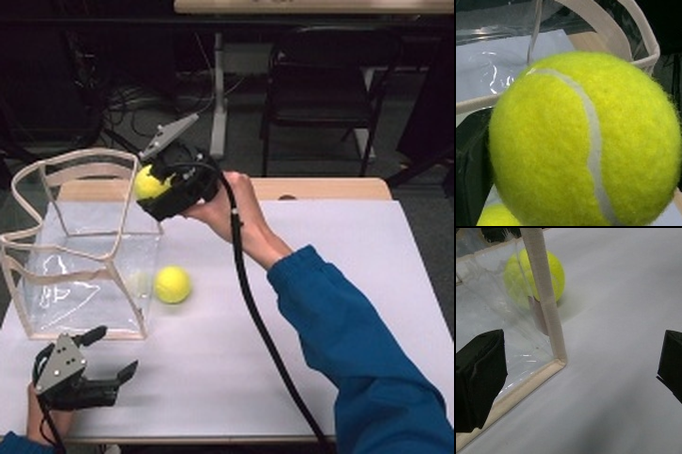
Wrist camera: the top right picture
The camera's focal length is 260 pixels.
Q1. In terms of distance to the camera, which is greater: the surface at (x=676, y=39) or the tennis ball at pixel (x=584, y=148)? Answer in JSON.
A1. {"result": "surface at (x=676, y=39)"}

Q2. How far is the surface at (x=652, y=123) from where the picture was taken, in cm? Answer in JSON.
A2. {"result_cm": 6.9}

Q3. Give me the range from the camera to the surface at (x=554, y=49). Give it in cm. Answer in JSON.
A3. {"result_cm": 47.6}

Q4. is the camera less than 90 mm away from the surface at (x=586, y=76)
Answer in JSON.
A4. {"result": true}

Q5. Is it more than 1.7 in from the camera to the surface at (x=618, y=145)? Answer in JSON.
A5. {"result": true}

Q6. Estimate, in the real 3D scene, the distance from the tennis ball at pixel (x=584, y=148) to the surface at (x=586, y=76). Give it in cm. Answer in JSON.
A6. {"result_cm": 2.0}

